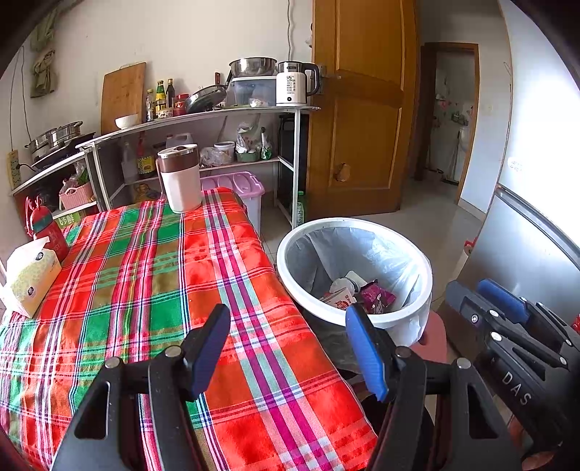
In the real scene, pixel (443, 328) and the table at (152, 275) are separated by 79.5 cm, point to point.
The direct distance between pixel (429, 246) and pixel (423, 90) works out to 210.8 cm.
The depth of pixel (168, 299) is 24.8 cm.
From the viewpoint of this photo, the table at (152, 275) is 27.9 cm away.
